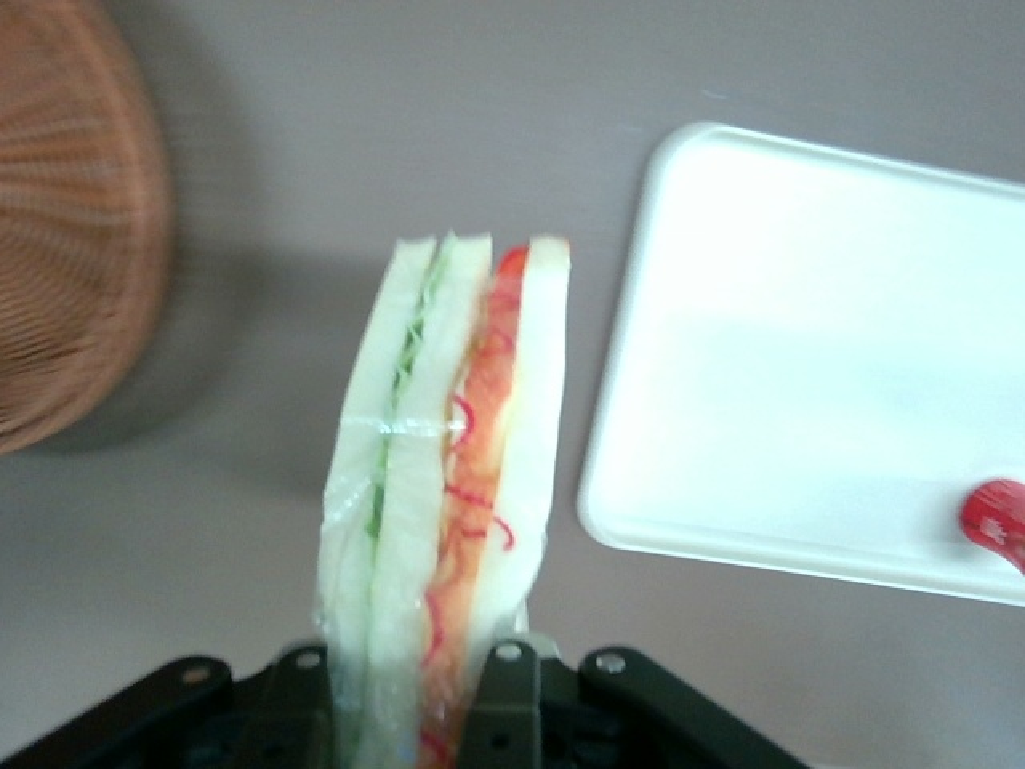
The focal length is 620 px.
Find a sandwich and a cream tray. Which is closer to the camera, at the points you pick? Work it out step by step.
Sandwich: pixel (449, 481), depth ≈ 12.6 cm
Cream tray: pixel (801, 369), depth ≈ 38.9 cm
Compare the depths: 12.6 < 38.9
Closer: sandwich
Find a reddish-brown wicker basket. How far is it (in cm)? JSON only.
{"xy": [64, 241], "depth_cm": 34.4}
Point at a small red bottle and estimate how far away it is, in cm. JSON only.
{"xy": [996, 516], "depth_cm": 40.2}
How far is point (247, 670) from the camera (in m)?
0.443
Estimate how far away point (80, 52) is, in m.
0.285
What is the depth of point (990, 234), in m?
0.370
